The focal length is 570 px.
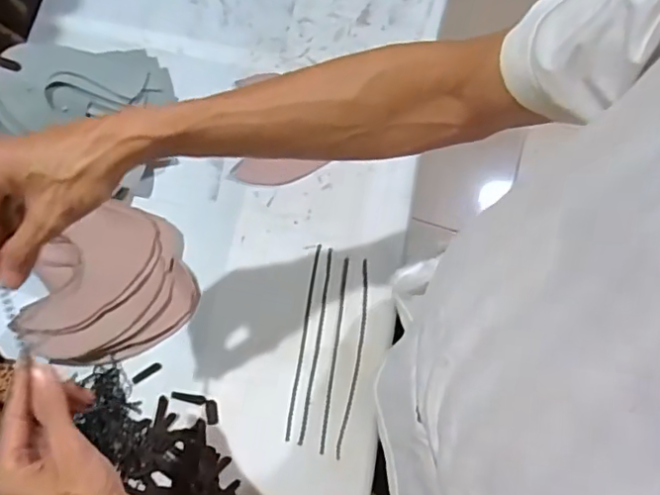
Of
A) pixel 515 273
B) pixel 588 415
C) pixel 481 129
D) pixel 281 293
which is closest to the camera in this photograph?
pixel 588 415

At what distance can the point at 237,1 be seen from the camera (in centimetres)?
83.9

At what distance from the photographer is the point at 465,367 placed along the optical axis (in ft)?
1.34

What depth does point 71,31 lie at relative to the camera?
811 millimetres

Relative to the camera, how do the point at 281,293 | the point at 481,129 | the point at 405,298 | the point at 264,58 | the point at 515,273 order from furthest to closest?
the point at 264,58, the point at 281,293, the point at 405,298, the point at 481,129, the point at 515,273

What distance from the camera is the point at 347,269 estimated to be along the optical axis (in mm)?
718

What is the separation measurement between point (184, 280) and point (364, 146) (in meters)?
0.38

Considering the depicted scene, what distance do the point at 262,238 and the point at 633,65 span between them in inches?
20.11

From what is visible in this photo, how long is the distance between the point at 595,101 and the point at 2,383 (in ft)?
2.07

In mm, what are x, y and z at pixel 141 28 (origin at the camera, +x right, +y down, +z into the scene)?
(-272, -315, 806)

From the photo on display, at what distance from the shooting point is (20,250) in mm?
370

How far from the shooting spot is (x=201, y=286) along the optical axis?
710 millimetres

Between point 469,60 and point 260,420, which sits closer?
point 469,60

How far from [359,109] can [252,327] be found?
38.1 centimetres

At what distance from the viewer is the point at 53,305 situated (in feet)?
2.22

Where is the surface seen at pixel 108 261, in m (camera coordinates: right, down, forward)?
(-0.277, 0.018, 0.697)

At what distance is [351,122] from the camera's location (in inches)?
15.61

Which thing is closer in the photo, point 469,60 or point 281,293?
point 469,60

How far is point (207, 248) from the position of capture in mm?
721

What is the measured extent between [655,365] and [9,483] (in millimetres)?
388

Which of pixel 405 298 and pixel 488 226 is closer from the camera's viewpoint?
pixel 488 226

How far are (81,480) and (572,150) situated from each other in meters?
0.37

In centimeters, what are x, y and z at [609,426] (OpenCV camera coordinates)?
(12.1, 7.7, 25.5)
